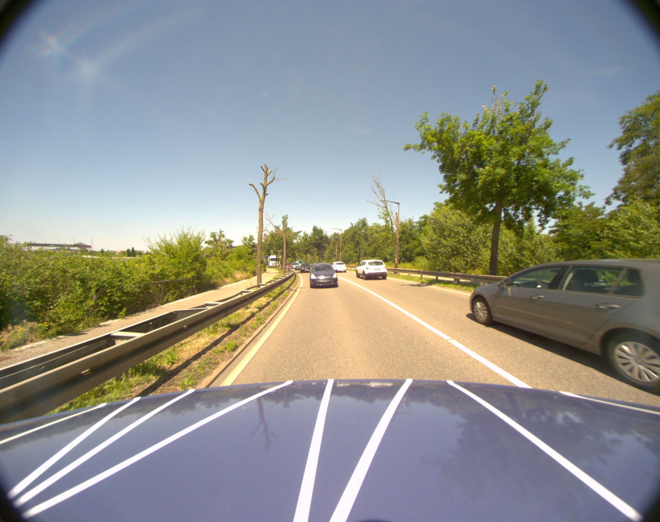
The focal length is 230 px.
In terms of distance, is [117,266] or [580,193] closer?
[117,266]

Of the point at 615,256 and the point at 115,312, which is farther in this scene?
the point at 615,256

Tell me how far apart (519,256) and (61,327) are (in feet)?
66.8

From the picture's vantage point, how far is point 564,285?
3.50 m

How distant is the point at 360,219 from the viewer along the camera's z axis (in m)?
35.0

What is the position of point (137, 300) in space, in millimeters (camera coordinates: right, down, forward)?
(-5126, 981, 6118)

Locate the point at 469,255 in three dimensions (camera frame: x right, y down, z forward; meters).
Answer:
(11.64, -0.73, 19.54)

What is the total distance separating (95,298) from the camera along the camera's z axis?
505 cm

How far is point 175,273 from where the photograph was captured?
8810 mm

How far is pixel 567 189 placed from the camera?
8.24 m

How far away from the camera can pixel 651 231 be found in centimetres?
1051

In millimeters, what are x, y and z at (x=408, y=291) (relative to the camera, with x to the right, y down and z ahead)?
(3926, 1425, 11834)

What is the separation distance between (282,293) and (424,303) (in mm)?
6183

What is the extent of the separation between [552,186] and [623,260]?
24.2 ft

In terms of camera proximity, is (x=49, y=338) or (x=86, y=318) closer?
(x=49, y=338)

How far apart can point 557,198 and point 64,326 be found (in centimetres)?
1388

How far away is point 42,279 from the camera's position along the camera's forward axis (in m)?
4.58

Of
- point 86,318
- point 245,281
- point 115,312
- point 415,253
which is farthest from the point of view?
point 415,253

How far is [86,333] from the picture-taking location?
459 cm

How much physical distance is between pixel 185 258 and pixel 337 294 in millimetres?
6984

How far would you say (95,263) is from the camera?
5737mm

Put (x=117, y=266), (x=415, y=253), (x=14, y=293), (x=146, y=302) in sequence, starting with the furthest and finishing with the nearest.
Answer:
(x=415, y=253) > (x=146, y=302) > (x=117, y=266) > (x=14, y=293)

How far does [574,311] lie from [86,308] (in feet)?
28.6
